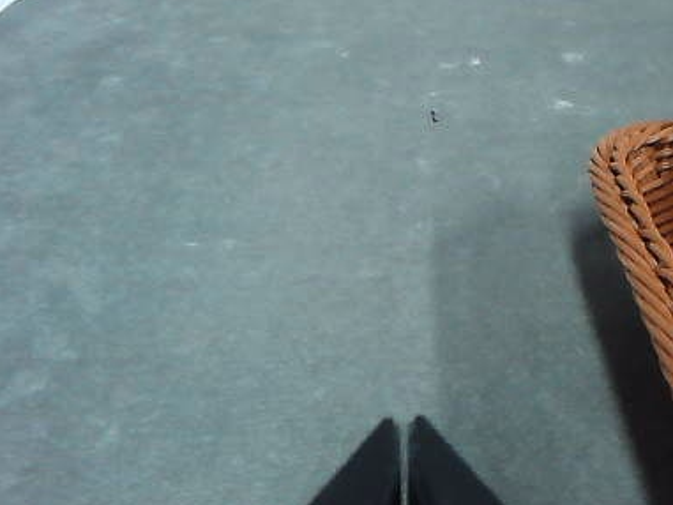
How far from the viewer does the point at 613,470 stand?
255mm

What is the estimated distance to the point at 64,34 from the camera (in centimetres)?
64.0

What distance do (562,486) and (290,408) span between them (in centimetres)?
9.9

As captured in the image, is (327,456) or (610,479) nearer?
(610,479)

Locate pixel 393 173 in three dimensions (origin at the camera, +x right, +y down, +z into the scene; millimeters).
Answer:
(30, -42, 422)

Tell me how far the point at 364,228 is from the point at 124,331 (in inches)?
4.62

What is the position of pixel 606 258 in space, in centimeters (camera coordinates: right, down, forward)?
(12.0, 0.3, 34.7)

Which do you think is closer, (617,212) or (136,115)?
(617,212)

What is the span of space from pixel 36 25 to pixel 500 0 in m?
0.372

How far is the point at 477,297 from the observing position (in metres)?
0.333

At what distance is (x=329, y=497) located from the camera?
0.100 meters

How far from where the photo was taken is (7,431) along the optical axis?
0.974 feet

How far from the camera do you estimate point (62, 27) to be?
658mm

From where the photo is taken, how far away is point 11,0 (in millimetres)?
747

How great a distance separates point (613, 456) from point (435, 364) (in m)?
0.074

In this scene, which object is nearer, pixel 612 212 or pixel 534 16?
pixel 612 212

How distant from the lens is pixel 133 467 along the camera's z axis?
0.278m

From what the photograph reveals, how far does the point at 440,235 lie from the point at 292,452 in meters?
0.139

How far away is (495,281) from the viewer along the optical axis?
1.119 feet

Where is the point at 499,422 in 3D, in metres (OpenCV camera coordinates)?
(0.057, 0.060, 0.277)

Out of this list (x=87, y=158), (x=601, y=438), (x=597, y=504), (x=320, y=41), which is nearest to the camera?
(x=597, y=504)

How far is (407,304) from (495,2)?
383mm

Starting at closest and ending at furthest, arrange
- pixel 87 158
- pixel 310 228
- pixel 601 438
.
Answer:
pixel 601 438 < pixel 310 228 < pixel 87 158
